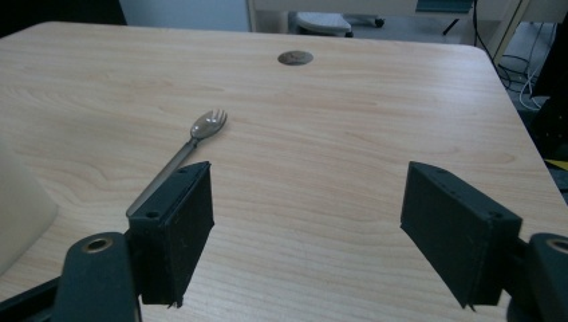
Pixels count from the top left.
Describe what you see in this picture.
Between and beyond my two dark gripper fingers is a light wood-grain table with a grey spork lying on its left side, a small round disc near the far edge, a pale object partly visible at the left edge, and part of a chair and some cables in the background.

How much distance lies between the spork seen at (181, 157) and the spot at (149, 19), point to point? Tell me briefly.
Roughly 1650 millimeters in a straight line.

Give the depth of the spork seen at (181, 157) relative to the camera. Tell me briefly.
Looks like 255 millimeters.

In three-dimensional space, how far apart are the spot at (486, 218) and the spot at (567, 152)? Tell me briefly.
1382 millimeters

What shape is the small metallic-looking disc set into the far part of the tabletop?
It is round.

